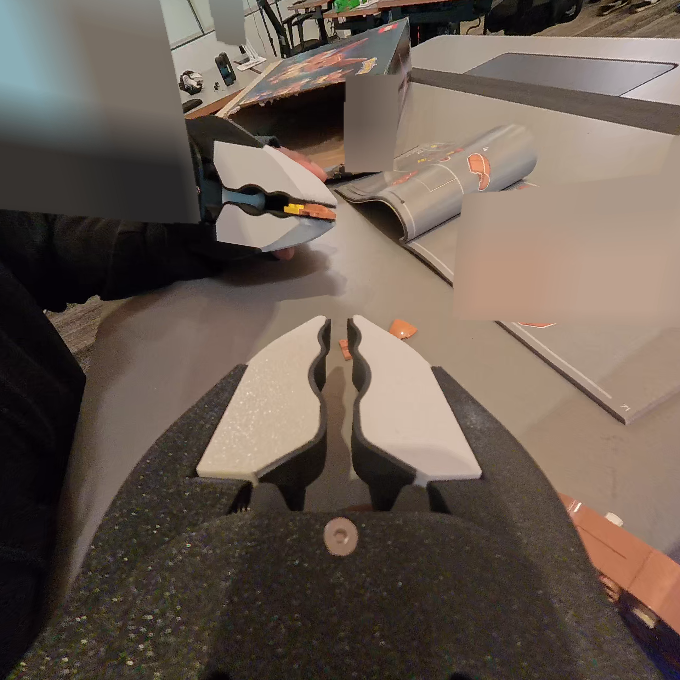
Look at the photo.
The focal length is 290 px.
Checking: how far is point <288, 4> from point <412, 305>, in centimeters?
651.7

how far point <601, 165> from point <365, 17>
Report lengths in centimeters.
372.1

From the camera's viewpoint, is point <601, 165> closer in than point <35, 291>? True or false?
true

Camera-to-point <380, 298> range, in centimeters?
22.9

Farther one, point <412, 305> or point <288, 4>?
point <288, 4>

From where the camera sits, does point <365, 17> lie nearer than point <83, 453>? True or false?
false

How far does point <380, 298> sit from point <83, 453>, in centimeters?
25.7

